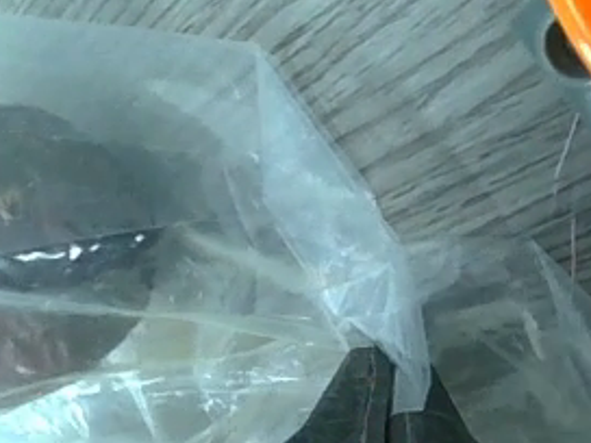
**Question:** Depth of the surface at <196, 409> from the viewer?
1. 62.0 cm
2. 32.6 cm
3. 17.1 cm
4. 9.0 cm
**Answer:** 3

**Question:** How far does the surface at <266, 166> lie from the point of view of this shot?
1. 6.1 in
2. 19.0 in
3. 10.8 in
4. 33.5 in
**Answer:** 1

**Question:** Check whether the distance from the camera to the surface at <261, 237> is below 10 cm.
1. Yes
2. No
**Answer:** 2

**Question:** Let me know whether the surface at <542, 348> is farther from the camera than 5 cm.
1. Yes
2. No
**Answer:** 1

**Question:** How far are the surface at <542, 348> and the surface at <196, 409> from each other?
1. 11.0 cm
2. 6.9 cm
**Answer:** 2

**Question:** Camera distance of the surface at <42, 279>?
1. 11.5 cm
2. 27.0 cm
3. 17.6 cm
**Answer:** 3

